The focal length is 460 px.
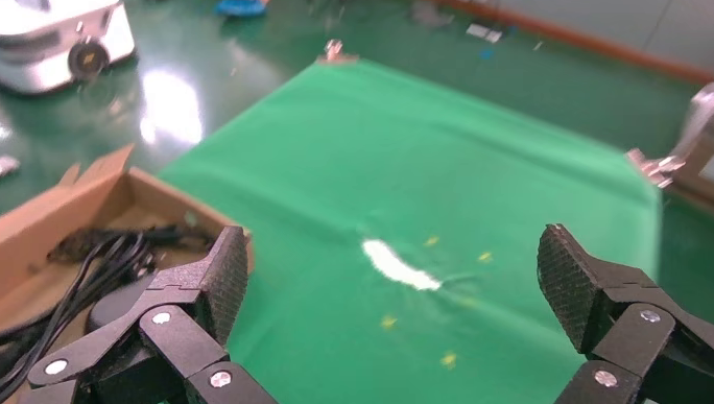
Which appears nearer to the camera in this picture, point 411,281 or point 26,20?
point 411,281

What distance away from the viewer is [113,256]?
45.5 cm

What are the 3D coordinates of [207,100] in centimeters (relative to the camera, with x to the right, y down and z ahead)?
(-68.8, -46.5, 211.6)

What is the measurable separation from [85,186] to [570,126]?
2.20m

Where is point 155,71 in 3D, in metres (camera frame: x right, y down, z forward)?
(-0.984, -0.636, 2.246)

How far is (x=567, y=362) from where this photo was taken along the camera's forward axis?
431 millimetres

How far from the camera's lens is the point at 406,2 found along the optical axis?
10.488 ft

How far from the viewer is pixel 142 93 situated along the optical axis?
82.74 inches

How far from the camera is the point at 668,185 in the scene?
181.7 cm

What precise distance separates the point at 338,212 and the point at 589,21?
290.4 centimetres

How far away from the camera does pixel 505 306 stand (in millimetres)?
472

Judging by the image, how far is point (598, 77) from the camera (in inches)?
102.47

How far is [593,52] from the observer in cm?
284.9

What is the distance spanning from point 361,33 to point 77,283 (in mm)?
2611

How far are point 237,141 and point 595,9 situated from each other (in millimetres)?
2862

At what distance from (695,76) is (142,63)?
307.0cm

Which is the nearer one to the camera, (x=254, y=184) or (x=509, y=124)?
(x=254, y=184)

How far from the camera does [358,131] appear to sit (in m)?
0.68

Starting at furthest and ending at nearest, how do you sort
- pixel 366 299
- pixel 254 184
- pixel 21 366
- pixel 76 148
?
pixel 76 148 > pixel 254 184 > pixel 366 299 > pixel 21 366

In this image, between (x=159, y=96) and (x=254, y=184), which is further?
(x=159, y=96)

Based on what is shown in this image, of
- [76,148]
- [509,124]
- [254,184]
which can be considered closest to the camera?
[254,184]

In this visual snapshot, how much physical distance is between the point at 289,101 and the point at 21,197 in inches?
54.44

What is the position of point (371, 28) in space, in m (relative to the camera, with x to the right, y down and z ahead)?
(0.090, -1.070, 2.833)
